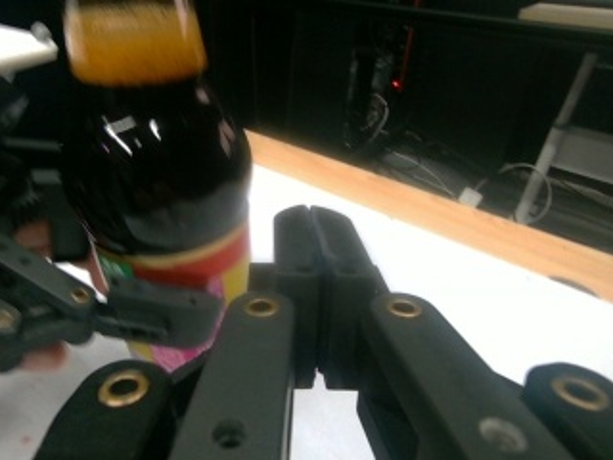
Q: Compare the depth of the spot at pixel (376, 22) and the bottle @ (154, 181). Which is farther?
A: The farther one is the spot at pixel (376, 22).
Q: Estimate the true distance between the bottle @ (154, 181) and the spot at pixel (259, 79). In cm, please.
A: Somewhere around 133.1 centimetres.
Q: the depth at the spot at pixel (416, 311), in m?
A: The depth is 0.070 metres.
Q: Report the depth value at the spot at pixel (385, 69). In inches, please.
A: Roughly 70.8 inches.
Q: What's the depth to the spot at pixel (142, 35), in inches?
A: 4.3 inches.
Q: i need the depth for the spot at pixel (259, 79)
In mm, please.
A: 1357 millimetres or so.
